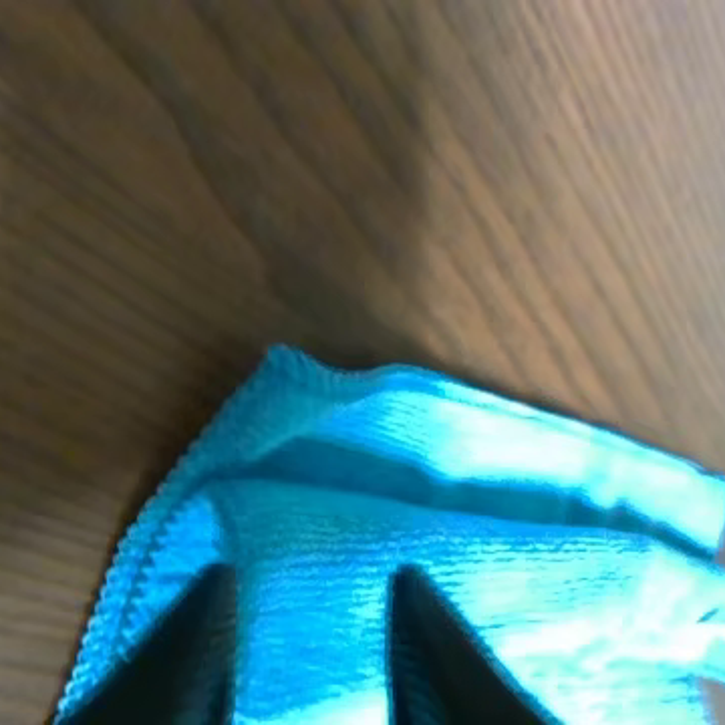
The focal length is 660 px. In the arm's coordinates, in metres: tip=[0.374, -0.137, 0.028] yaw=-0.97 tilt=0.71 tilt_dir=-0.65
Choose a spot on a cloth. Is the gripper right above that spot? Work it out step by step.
Cloth: pixel (355, 474)
Where the gripper would land: (188, 513)
Error right in the image ≈ 0.042 m
Error up in the image ≈ -0.004 m
Image right, in the arm's axes = (cos(yaw), sin(yaw)) = (cos(-0.97), sin(-0.97)) = (0.565, -0.825)
Image up, in the arm's axes = (-sin(yaw), cos(yaw)) = (0.825, 0.565)
Move = error right × image right + error up × image up = 0.042 × (0.565, -0.825) + (-0.004) × (0.825, 0.565) = (0.020, -0.037) m
Goal = tip + move = (0.374, -0.137) + (0.020, -0.037) = (0.394, -0.174) m
Length of the move = √(0.020² + (-0.037)²) = 0.042 m
Lined up (within 0.02 m)? 0.042 ≥ 0.02, so no
